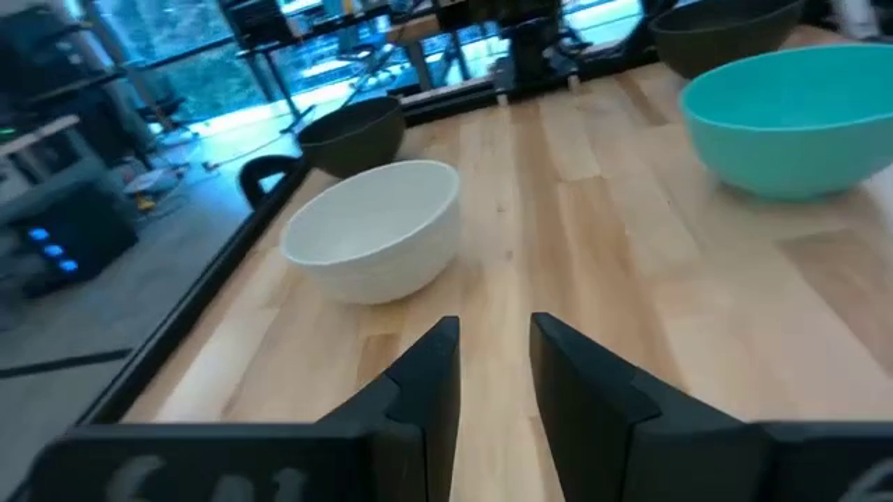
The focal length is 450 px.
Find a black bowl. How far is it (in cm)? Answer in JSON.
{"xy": [352, 140], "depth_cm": 54.6}
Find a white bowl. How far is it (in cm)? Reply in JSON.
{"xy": [370, 237], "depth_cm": 41.7}
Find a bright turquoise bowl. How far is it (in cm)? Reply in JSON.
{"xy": [789, 110], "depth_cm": 36.8}
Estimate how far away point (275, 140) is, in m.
4.480
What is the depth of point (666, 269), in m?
0.312
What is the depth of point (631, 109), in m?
0.542
